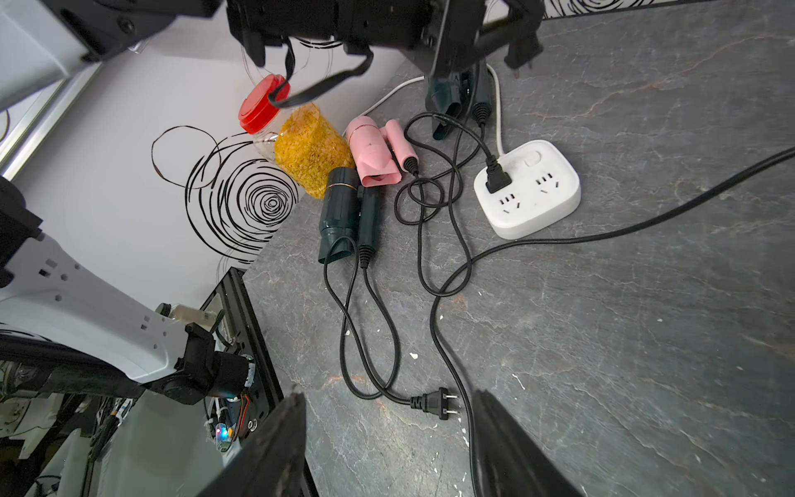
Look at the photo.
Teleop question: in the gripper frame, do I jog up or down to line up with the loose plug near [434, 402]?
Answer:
down
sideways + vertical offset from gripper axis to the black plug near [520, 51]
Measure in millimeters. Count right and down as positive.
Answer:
[105, -121]
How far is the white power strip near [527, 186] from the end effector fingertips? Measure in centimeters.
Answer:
29
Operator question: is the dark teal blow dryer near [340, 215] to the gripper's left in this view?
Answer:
Yes
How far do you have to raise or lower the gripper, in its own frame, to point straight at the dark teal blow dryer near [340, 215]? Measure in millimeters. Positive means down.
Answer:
72
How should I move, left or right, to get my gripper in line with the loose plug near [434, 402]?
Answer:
right
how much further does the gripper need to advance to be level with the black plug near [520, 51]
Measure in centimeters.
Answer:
21
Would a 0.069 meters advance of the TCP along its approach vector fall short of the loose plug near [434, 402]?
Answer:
Yes
